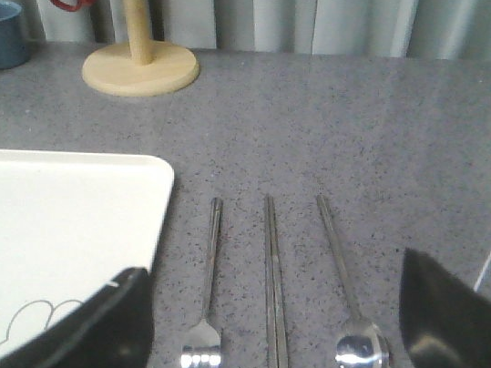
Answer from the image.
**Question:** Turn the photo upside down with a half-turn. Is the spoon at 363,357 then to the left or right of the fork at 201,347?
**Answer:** Left.

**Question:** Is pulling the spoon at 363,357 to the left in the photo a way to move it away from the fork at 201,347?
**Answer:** No.

